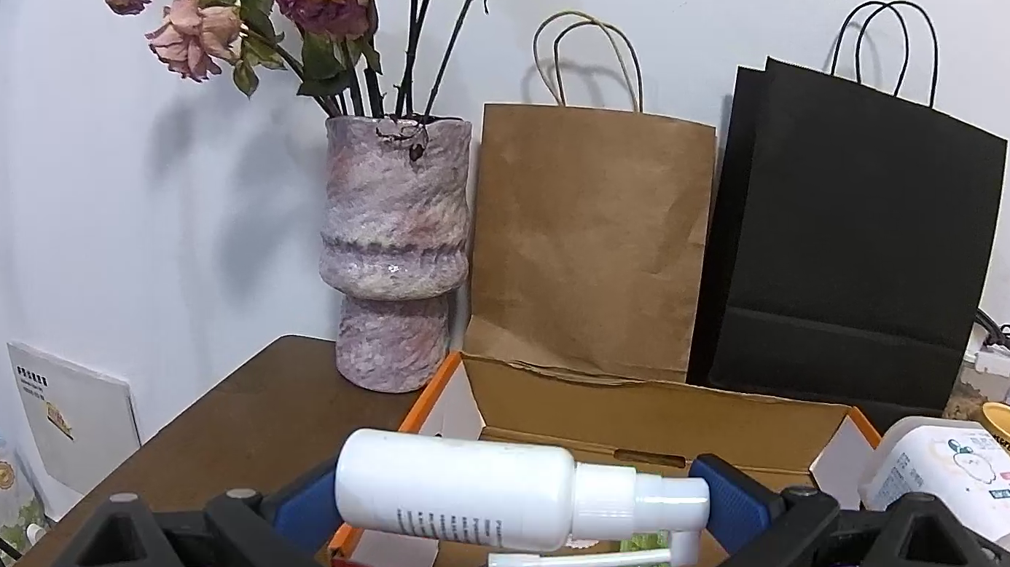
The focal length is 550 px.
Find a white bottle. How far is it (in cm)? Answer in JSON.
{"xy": [517, 496], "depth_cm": 12.2}
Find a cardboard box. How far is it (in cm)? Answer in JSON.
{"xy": [646, 424], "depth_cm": 41.4}
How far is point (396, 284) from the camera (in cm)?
42.6
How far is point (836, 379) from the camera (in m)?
0.41
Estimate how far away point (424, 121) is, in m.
0.39
